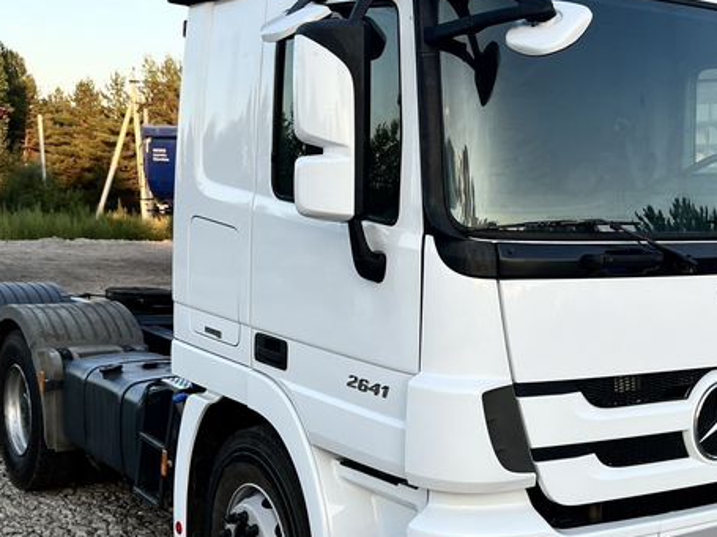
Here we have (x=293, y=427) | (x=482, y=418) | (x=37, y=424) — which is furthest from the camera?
(x=37, y=424)

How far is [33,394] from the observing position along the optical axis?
5.45m

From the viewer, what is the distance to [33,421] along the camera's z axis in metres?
5.49

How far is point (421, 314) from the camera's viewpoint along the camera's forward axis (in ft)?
8.89

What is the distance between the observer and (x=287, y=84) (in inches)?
132

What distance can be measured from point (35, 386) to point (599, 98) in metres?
3.64

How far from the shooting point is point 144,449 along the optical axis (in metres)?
4.43

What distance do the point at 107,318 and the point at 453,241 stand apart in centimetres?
352

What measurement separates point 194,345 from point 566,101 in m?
1.81

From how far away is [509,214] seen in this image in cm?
273

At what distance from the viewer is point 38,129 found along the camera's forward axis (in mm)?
47551

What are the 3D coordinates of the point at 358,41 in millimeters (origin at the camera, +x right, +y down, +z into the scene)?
(2, -596, 2693)

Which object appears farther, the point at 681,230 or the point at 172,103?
the point at 172,103

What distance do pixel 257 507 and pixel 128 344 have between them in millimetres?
2385

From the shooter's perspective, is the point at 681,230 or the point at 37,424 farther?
the point at 37,424

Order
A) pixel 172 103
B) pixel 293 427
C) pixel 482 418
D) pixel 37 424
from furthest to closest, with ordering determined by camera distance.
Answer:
pixel 172 103, pixel 37 424, pixel 293 427, pixel 482 418

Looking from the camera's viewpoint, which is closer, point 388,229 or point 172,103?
point 388,229

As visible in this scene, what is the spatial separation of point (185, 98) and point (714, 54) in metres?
1.97

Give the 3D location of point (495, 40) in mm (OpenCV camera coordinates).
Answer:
(373, -619, 2742)

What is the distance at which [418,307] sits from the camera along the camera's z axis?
107 inches

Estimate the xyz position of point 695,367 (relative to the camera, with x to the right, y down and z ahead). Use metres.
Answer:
(1.01, 0.29, 2.92)

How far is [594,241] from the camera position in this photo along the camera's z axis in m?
2.78

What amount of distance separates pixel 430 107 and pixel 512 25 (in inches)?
12.4
